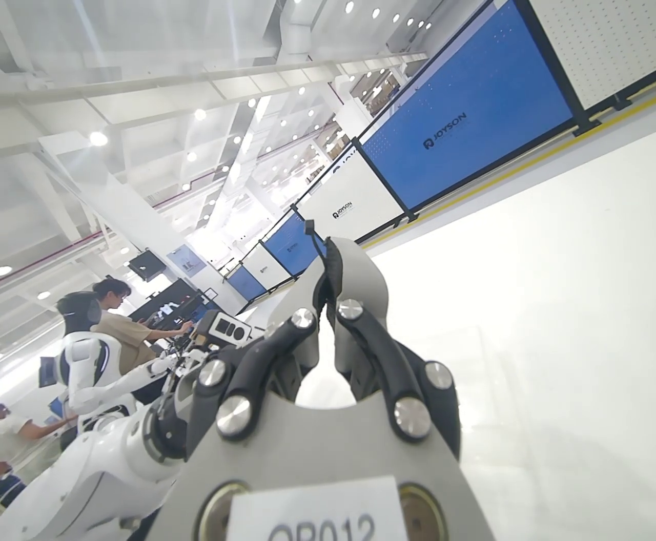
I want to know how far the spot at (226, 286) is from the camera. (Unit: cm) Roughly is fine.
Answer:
493 centimetres.
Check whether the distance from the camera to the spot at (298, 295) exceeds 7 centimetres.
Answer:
Yes.
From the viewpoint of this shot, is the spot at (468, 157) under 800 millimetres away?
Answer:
No.
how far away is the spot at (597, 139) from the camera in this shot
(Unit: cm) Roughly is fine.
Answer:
139 centimetres.
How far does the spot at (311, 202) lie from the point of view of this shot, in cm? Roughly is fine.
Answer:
301 centimetres.
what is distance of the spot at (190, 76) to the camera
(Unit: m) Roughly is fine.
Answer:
5.12 metres.
